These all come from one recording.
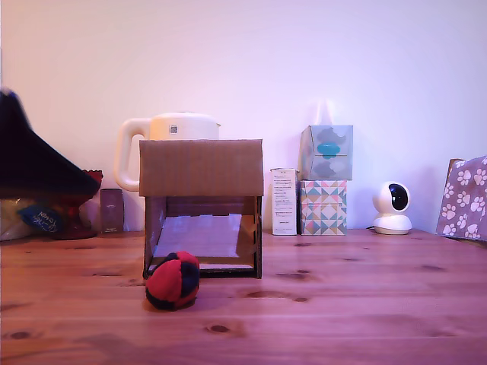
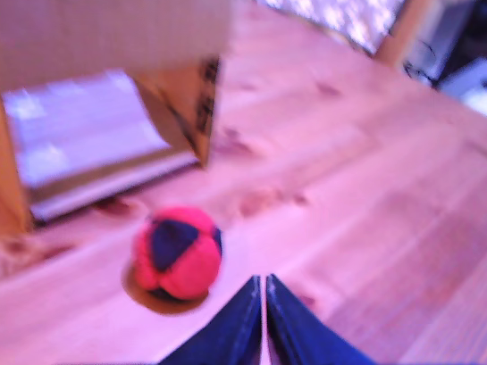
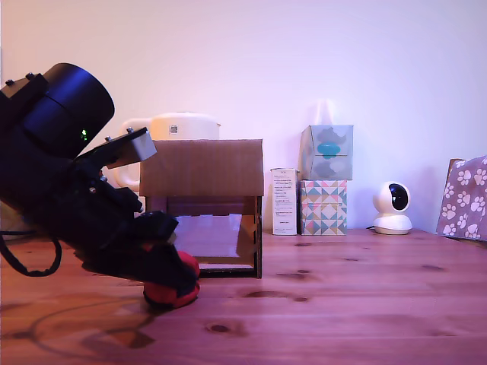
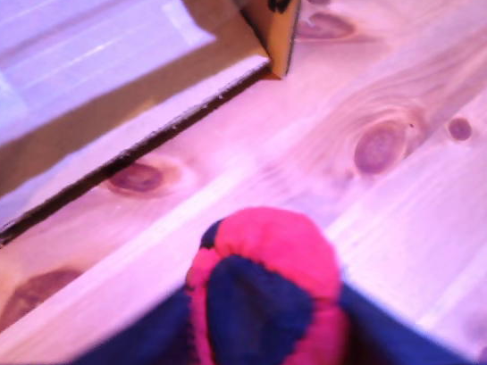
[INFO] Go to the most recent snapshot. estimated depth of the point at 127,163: 167 millimetres
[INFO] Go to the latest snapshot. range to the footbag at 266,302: 92 millimetres
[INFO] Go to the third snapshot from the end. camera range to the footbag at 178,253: 229 millimetres
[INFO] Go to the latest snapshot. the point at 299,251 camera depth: 96 millimetres
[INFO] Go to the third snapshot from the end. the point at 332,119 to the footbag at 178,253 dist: 306 millimetres
